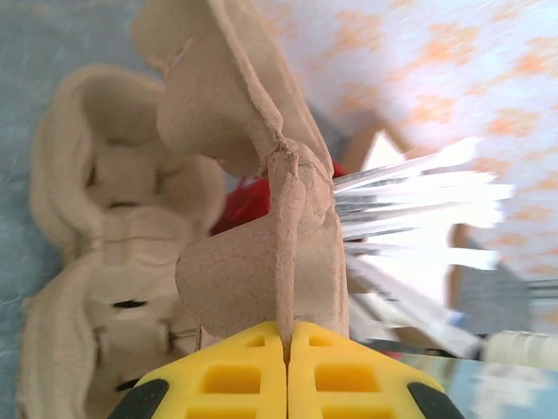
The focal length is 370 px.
Estimate how far from the lens the point at [92, 226] is.
Answer:
I'd estimate 0.189 m.
What depth does the camera see the point at [352, 44] at?
Answer:
I'd estimate 0.410 m.
Guess how far the point at [430, 214] is from the lens.
Answer:
Around 0.271 m.
What is the depth value of the brown moulded-pulp cup carrier seen at [258, 260]?
Answer:
Roughly 0.104 m from the viewpoint.
